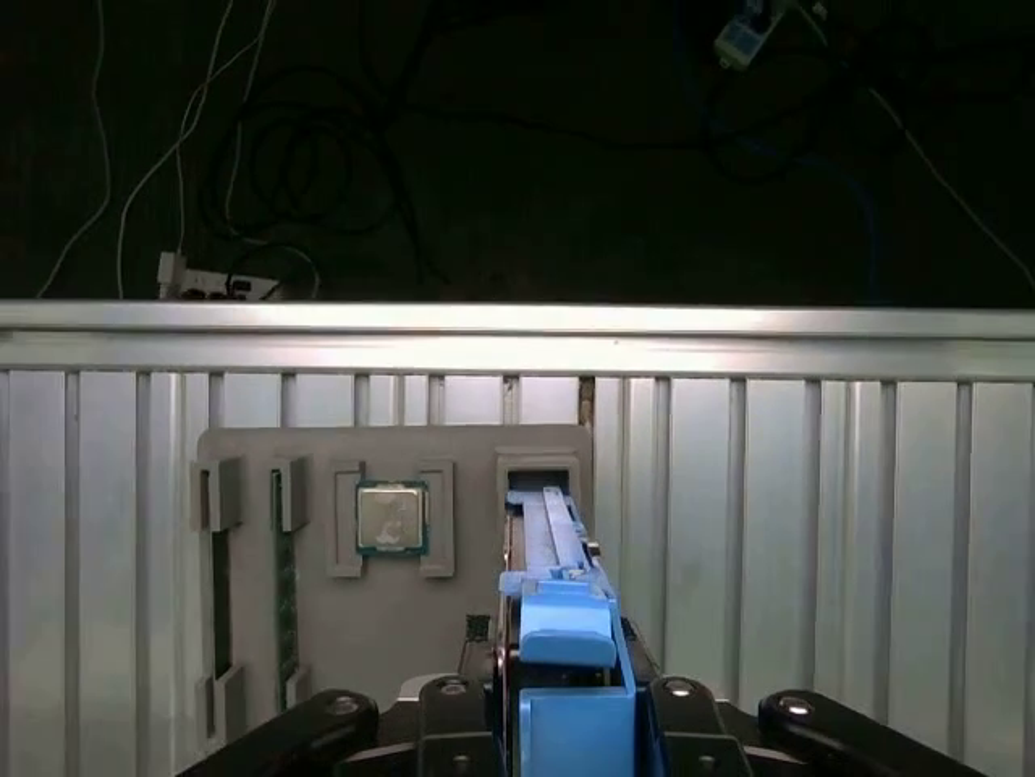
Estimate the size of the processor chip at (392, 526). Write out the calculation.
Actual span ≈ 3.6 cm
Endpoints: (392, 483), (392, 554)
Apparent span = 554 - 483 = 71 px
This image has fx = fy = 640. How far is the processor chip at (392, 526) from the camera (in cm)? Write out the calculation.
Distance from the camera = focal length * actual span / apparent span = 640 * 3.6 / 71 = 32.5 cm
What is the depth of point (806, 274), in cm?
115.8
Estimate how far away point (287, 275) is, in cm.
116.6
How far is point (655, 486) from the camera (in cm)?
33.9
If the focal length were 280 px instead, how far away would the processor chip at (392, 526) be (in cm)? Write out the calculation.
Distance from the camera = focal length * actual span / apparent span = 280 * 3.6 / 71 = 14.2 cm
